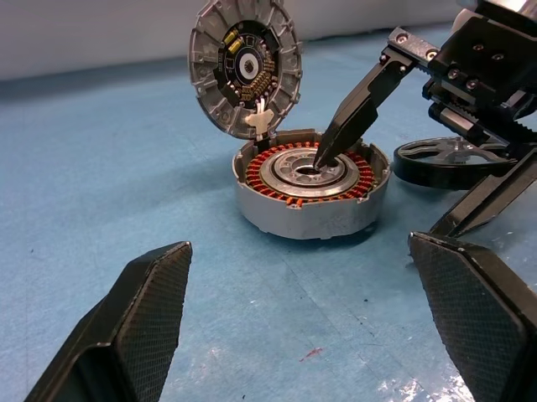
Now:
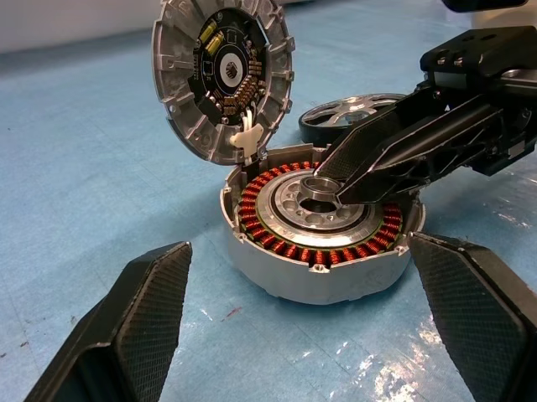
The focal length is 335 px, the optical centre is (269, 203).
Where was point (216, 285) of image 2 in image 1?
[225, 228]
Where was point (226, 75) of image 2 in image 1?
[244, 70]
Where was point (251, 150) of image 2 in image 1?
[262, 129]
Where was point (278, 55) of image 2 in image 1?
[289, 57]
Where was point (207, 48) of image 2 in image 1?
[230, 48]
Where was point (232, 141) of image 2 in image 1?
[247, 120]
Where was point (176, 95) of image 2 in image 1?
[204, 80]
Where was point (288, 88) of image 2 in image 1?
[297, 83]
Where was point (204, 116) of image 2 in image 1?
[224, 98]
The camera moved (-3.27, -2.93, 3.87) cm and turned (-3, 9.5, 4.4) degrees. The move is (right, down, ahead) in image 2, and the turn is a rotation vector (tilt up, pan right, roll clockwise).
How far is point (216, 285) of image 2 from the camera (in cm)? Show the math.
Same point in image 1: (225, 228)
Lens distortion: small
Corrected for the turn = (225, 228) rotated by (3, -9.5, -4.4) degrees = (168, 217)
Shift in y = 217 - 285 = -68 px
Pixels from centre = 217 - 203 = 14 px
Depth = (focal length × move down - pixels from centre × move ahead) / shift = (335 × (-2.93) - 14 × 3.87) / (-68) = (-981.55 - 54.18) / (-68) = -1035.73 / (-68) = 15.2 cm
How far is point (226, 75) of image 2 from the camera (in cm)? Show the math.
Same point in image 1: (244, 70)
Lens distortion: small
Corrected for the turn = (244, 70) rotated by (3, -9.5, -4.4) degrees = (174, 50)
Shift in x = 174 - 226 = -52 px
Pixels from centre = 174 - 269 = -95 px
Depth = (focal length × move right - pixels from centre × move ahead) / shift = (335 × (-3.27) - (-95) × 3.87) / (-52) = (-1095.45 - (-367.65)) / (-52) = -727.8 / (-52) = 14.0 cm
